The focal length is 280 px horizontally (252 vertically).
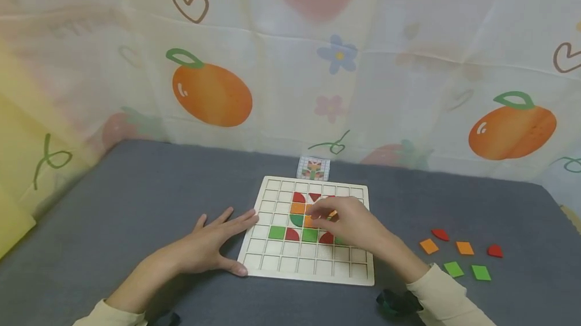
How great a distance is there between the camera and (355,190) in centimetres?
58.3

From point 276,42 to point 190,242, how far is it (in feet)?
1.175

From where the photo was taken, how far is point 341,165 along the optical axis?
0.649 meters

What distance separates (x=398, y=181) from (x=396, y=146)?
92mm

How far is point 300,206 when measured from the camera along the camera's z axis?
0.554 meters

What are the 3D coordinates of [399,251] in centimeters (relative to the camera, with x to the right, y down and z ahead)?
(14.9, 13.6, 37.4)

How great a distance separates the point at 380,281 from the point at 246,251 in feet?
0.748

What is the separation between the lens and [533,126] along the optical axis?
489 millimetres

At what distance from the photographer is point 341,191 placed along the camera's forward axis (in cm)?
58.9

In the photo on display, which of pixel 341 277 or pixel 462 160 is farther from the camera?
pixel 462 160

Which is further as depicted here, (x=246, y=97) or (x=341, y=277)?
(x=246, y=97)

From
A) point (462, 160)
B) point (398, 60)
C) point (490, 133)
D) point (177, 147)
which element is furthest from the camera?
point (177, 147)

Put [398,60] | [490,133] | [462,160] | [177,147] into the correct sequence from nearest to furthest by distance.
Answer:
1. [398,60]
2. [490,133]
3. [462,160]
4. [177,147]

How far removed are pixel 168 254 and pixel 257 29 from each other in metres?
0.381

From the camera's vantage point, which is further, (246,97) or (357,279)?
(246,97)

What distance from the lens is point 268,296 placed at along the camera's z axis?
444 millimetres

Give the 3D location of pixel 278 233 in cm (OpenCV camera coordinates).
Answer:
(-1.9, 13.9, 51.0)

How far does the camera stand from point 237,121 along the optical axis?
0.607 m

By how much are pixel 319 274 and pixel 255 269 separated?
10.3cm

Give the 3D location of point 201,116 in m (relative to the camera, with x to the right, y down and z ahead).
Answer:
(-0.185, -0.111, 0.612)

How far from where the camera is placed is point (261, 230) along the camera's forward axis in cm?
51.5

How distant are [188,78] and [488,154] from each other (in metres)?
0.643

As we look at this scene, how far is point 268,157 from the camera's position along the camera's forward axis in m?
0.664
